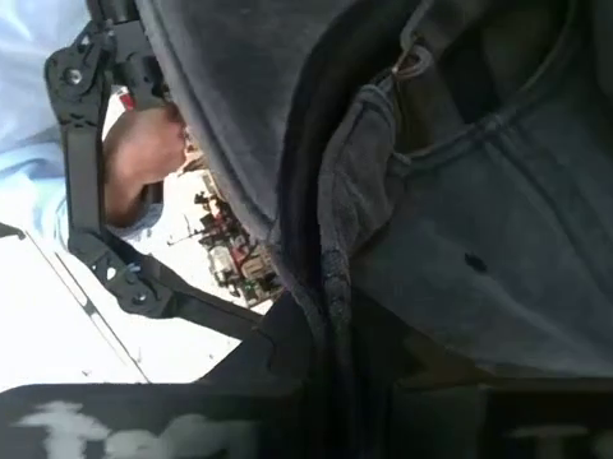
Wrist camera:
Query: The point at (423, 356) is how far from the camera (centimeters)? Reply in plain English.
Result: The point at (423, 356) sits 6.7 cm from the camera.
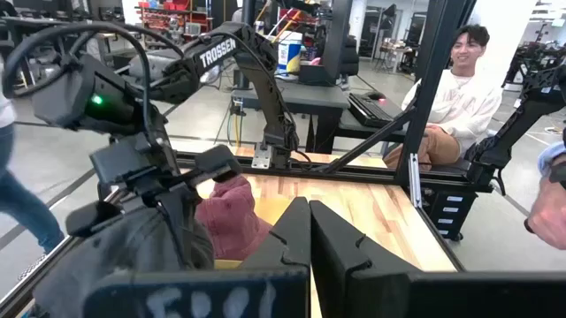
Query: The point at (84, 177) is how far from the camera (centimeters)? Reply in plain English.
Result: The point at (84, 177) sits 210.0 cm from the camera.
